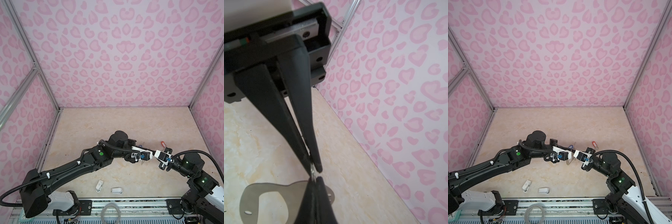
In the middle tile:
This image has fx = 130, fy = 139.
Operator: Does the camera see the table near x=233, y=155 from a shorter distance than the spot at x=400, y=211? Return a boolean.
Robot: True
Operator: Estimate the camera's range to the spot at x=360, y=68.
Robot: 75.0 cm
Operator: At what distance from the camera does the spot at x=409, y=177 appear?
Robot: 58.3 cm
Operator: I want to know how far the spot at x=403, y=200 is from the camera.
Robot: 59.0 cm
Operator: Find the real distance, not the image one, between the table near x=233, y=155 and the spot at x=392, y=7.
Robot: 86.9 cm
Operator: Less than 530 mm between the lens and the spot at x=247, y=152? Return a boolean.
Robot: True
